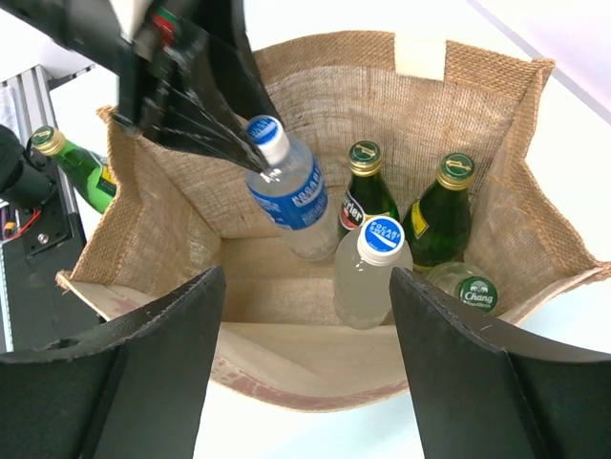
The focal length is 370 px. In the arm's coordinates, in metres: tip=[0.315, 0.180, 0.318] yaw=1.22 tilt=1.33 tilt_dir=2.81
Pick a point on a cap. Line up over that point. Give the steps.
Cap: at (380, 239)
Spot straight below the gripper: (337, 350)
Gap right in the picture ≈ 0.038 m
Gap up in the picture ≈ 0.056 m
Picture right, in the arm's axes = (cos(yaw), sin(yaw)) = (cos(1.22), sin(1.22)) = (0.344, 0.939)
Picture up, in the arm's axes = (-sin(yaw), cos(yaw)) = (-0.939, 0.344)
Move = gap right × picture right + gap up × picture up = 0.038 × (0.344, 0.939) + 0.056 × (-0.939, 0.344) = (-0.040, 0.055) m
Target = tip + move = (0.315, 0.180) + (-0.040, 0.055) = (0.275, 0.235) m
Distance to move = √((-0.040)² + 0.055²) = 0.068 m
Already lined up (within 0.02 m)? 0.068 ≥ 0.02, so no
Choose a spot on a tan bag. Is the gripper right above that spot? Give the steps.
Tan bag: at (183, 215)
Spot straight below the gripper: (337, 350)
Gap right in the picture ≈ -0.152 m
Gap up in the picture ≈ 0.132 m
Picture right, in the arm's axes = (cos(yaw), sin(yaw)) = (cos(1.22), sin(1.22)) = (0.344, 0.939)
Picture up, in the arm's axes = (-sin(yaw), cos(yaw)) = (-0.939, 0.344)
Move = gap right × picture right + gap up × picture up = -0.152 × (0.344, 0.939) + 0.132 × (-0.939, 0.344) = (-0.176, -0.097) m
Target = tip + move = (0.315, 0.180) + (-0.176, -0.097) = (0.139, 0.083) m
Distance to move = √((-0.176)² + (-0.097)²) = 0.201 m
Lined up (within 0.02 m)? 0.201 ≥ 0.02, so no
